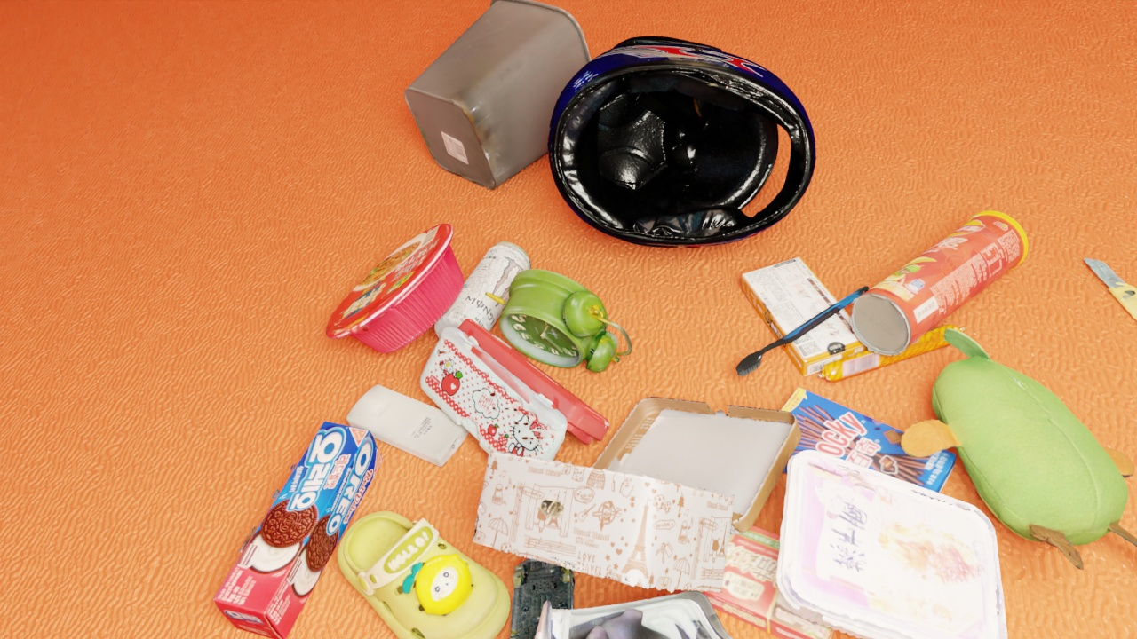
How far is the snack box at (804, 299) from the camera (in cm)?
89.6
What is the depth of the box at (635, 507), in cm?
69.9
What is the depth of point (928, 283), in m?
0.811
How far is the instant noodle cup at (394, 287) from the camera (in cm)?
95.4
